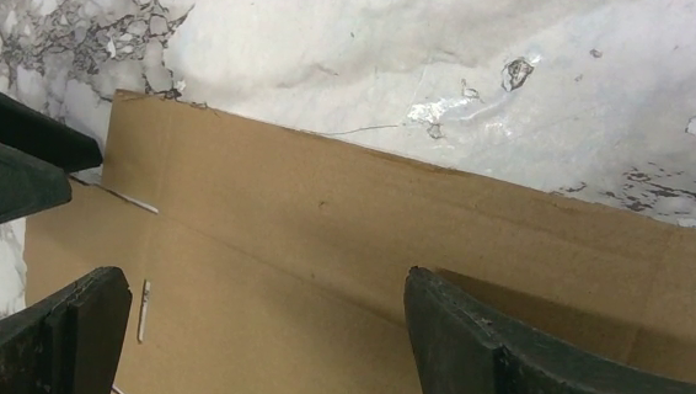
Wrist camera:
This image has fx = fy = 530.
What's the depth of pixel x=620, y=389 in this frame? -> 2.7 inches
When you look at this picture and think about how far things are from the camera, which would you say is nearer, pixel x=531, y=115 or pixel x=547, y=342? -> pixel x=547, y=342
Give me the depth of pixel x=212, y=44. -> 7.9 inches
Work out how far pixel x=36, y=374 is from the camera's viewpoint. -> 3.4 inches
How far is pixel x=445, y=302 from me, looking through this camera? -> 4.5 inches
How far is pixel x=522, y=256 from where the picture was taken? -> 5.5 inches
